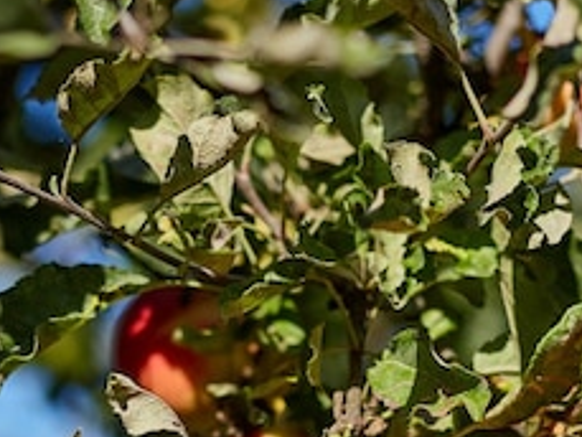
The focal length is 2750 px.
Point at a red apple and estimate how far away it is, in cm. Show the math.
Position in the image: (176, 349)
Edges: (148, 290), (209, 425)
Size in pixels = √((209 - 148)² + (425 - 290)²) = 148 px
Physical size ≈ 6.3 cm
Depth = focal length × physical size / size in pixels = 2750 × 6.3 / 148 = 117.1 cm
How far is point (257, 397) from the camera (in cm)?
113.7
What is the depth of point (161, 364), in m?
1.163
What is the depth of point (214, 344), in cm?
114.4
